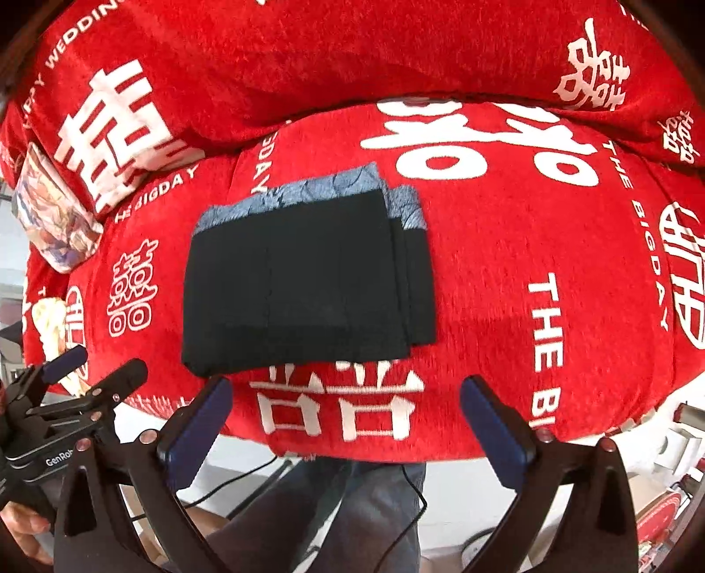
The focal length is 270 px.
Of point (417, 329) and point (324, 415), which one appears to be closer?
point (417, 329)

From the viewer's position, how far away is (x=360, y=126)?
0.35 m

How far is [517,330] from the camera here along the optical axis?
0.26 meters

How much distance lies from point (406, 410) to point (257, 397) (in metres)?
0.19

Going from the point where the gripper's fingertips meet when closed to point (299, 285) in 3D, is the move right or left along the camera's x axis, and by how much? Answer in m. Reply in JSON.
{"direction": "left", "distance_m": 0.043}

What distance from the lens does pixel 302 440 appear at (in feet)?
1.07

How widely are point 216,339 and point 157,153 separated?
0.40 m

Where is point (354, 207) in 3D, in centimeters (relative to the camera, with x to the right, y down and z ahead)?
(0.9, -8.9, 25.2)

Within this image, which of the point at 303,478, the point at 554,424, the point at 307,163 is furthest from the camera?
the point at 303,478

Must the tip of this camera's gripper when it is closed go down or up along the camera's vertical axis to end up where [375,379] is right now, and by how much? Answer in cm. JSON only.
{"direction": "down", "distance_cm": 5.2}

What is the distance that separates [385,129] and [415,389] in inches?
14.09

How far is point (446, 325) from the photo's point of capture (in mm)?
278

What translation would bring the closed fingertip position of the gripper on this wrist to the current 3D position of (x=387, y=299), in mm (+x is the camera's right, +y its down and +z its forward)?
(35, -37, 100)

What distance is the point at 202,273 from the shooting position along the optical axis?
288mm

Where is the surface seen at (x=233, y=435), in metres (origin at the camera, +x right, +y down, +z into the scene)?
(-0.198, 0.240, 0.408)

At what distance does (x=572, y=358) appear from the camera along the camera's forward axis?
0.768 ft

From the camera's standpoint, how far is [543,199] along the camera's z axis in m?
0.27

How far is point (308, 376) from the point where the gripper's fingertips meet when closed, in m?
0.20

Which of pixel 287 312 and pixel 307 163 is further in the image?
pixel 307 163

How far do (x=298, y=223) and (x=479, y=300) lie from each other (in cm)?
20.9

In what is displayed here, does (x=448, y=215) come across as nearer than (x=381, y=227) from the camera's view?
No

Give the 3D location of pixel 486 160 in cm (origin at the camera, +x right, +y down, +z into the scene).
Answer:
(19.0, -18.8, 29.5)

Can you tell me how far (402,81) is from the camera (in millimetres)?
297

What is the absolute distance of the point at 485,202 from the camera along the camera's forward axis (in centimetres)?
28.5

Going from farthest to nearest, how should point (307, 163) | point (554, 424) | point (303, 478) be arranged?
1. point (303, 478)
2. point (307, 163)
3. point (554, 424)

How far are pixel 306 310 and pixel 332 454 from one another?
0.21 m

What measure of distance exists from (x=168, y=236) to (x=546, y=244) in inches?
23.39
